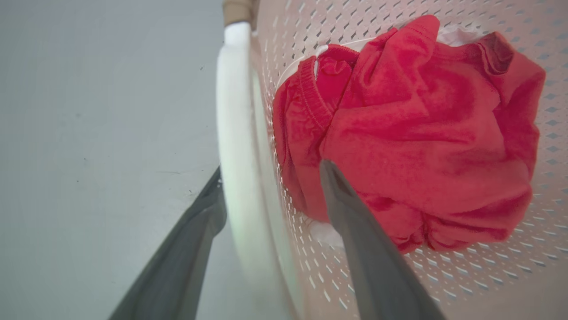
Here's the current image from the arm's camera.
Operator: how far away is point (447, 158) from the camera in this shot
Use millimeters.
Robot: Approx. 189 mm
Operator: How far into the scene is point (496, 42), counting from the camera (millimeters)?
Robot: Approx. 209 mm
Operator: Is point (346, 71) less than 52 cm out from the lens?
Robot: Yes
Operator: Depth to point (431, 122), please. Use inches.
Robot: Approx. 8.0 in
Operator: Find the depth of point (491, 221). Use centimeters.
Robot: Approx. 18.3 cm
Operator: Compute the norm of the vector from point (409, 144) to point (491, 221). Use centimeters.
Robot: Approx. 9.9 cm
